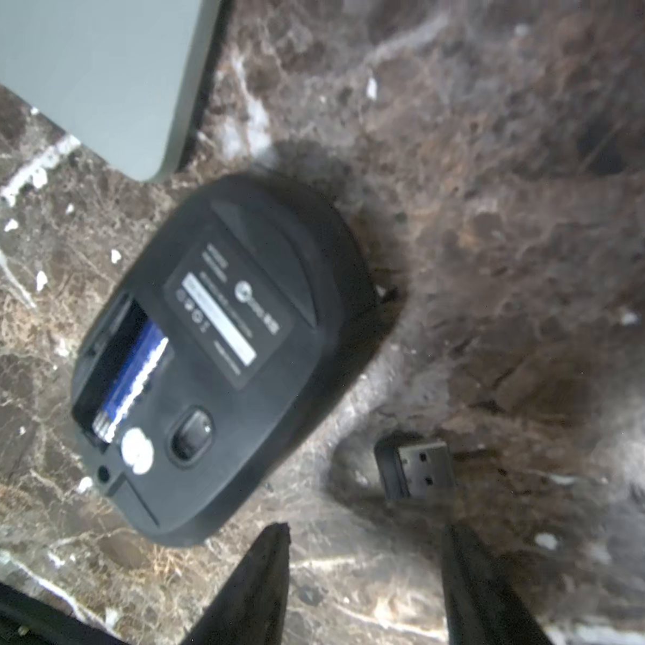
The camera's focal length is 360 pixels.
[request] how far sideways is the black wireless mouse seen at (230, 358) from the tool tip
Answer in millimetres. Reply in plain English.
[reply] That's 30 mm left.
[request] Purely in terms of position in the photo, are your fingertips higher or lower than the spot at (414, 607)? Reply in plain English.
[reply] In the photo, the fingertips appear higher than the spot at (414, 607).
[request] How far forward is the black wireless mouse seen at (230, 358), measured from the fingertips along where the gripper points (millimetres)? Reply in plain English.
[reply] Close to 7 mm.
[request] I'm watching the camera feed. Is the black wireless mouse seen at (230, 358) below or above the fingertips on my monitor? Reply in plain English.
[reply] The black wireless mouse seen at (230, 358) appears above the fingertips in the photo.
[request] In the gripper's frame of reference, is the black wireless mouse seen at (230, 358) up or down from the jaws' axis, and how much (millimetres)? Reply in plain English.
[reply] You need 47 mm up.
